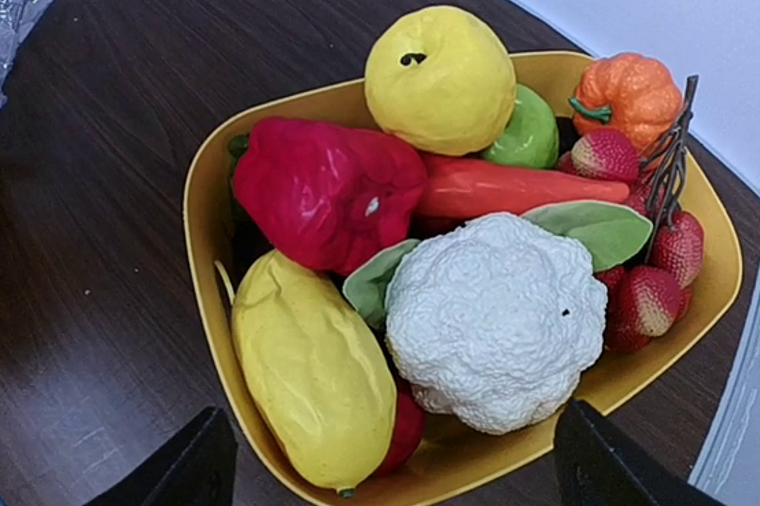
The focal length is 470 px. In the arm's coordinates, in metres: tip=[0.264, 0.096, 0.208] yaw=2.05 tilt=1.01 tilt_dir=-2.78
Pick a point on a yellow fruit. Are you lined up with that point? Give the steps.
Yellow fruit: at (439, 71)
Spot straight below the gripper: (362, 443)
Offset right in the image ≈ 0.027 m
Offset up in the image ≈ 0.147 m
Image right, in the arm's axes = (cos(yaw), sin(yaw)) = (cos(2.05), sin(2.05)) = (-0.461, 0.887)
Image up, in the arm's axes = (-sin(yaw), cos(yaw)) = (-0.887, -0.461)
Move = offset right * image right + offset up * image up = 0.027 * (-0.461, 0.887) + 0.147 * (-0.887, -0.461) = (-0.143, -0.044) m
Target = tip + move = (0.264, 0.096) + (-0.143, -0.044) = (0.121, 0.052) m
Distance to move = sqrt((-0.143)^2 + (-0.044)^2) = 0.150 m
Lined up (within 0.02 m)? 0.150 >= 0.02, so no
